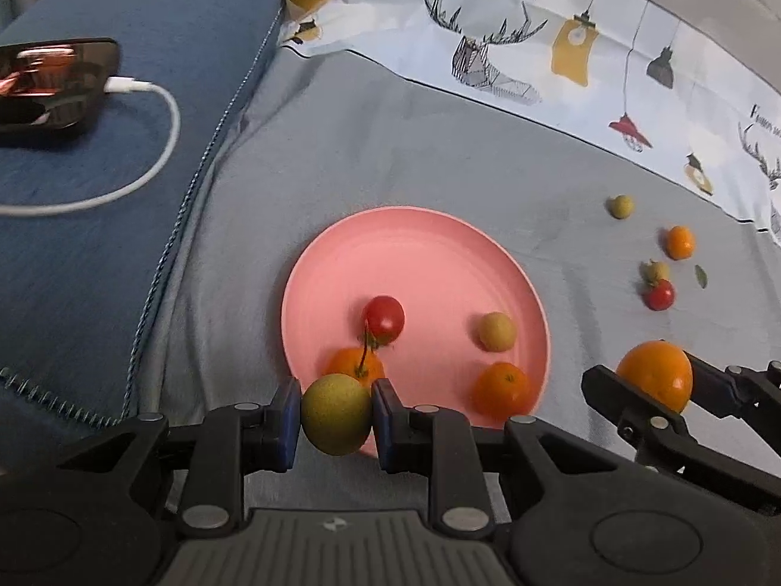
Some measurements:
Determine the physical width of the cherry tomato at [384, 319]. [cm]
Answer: 3 centimetres
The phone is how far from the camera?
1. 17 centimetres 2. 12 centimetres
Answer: 1.
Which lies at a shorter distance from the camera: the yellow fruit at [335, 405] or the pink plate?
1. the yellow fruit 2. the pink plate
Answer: 1.
